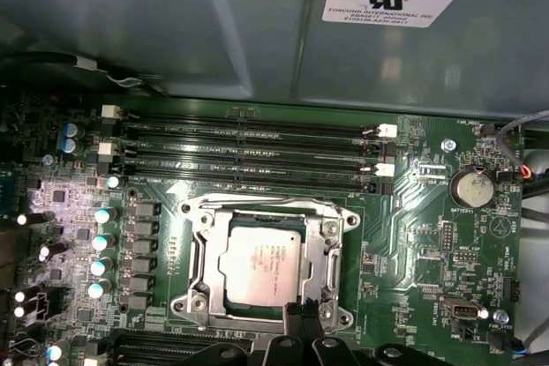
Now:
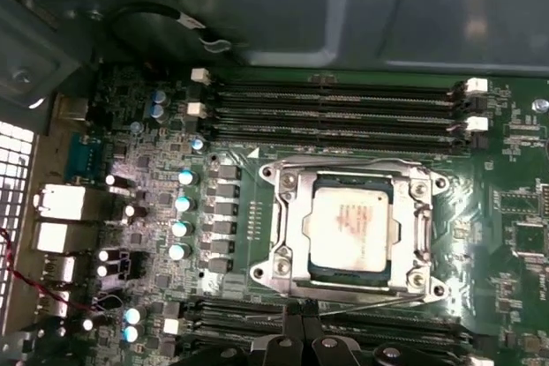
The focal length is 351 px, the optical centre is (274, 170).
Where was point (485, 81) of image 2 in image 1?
[394, 127]
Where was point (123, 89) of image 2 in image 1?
[32, 117]
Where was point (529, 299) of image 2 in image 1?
[423, 325]
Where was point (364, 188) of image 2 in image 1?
[278, 227]
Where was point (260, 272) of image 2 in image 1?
[181, 305]
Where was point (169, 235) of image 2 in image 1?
[89, 272]
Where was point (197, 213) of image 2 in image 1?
[117, 249]
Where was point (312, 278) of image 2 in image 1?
[227, 312]
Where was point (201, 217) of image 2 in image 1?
[122, 252]
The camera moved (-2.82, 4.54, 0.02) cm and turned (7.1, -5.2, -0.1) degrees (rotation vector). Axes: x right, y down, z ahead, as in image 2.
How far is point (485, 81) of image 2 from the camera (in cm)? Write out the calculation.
Match in image 1: (394, 127)
Lens distortion: small
Without the rotation = (394, 127) rotated by (-7.1, 5.2, 0.1) degrees = (430, 170)
Parallax in y = 170 - 81 = 89 px
Pixels from centre = 170 - 170 = 0 px
Depth = (focal length * move down - pixels from centre * move ahead) / parallax = (351 * 4.54 - 0 * 0.02) / 89 = (1593.54 - 0) / 89 = 1593.54 / 89 = 17.9 cm
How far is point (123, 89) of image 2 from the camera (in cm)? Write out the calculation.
Match in image 1: (32, 117)
Lens distortion: small
Without the rotation = (32, 117) rotated by (-7.1, 5.2, 0.1) degrees = (79, 162)
Parallax in y = 162 - 89 = 73 px
Pixels from centre = 162 - 170 = -8 px
Depth = (focal length * move down - pixels from centre * move ahead) / parallax = (351 * 4.54 - (-8) * 0.02) / 73 = (1593.54 - (-0.16)) / 73 = 1593.7 / 73 = 21.8 cm
